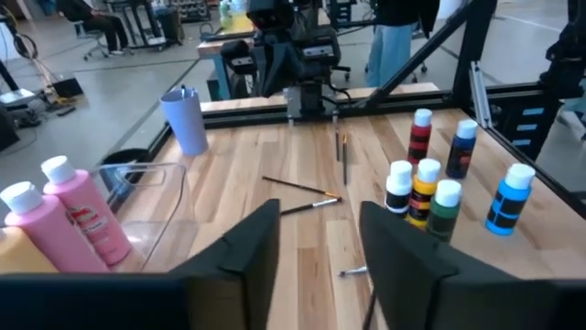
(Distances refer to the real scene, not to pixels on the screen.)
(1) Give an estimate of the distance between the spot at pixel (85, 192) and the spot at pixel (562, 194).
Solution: 67.6 centimeters
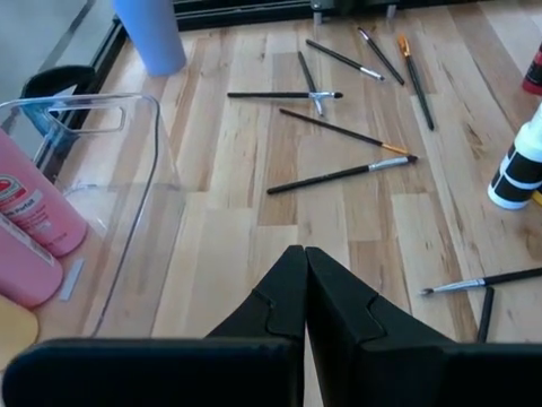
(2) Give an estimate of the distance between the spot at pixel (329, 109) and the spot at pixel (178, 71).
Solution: 22.9 centimeters
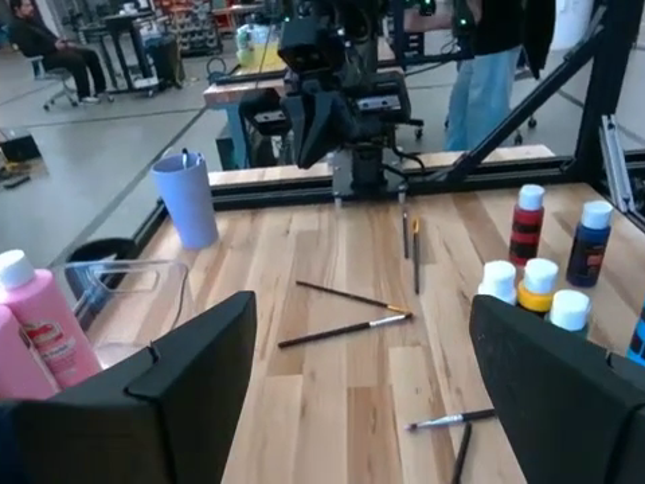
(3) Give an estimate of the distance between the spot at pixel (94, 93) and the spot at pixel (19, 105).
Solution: 81.6 centimeters
